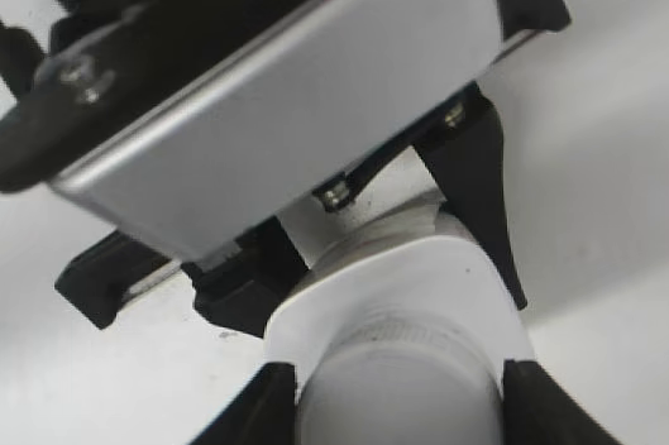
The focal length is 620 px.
The cap seen at (397, 441) sideways from the fingers: how far?
0.1 centimeters to the left
